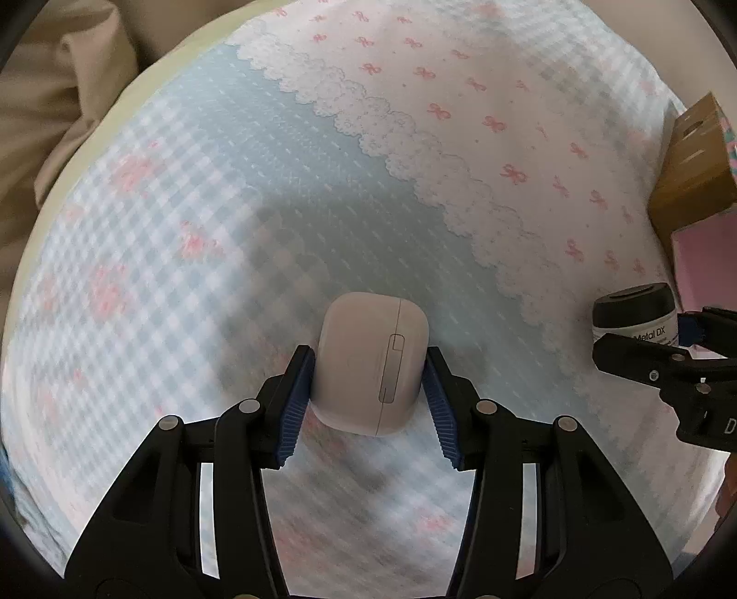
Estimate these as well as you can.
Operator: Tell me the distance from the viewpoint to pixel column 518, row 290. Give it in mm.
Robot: 116
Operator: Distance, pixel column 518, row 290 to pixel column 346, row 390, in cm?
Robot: 8.7
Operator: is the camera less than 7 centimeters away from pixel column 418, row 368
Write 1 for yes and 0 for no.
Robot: 0
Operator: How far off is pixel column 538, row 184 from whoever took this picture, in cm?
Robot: 12.3
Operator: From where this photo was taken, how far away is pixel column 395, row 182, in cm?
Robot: 12.2
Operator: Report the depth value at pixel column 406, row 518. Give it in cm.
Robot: 10.1
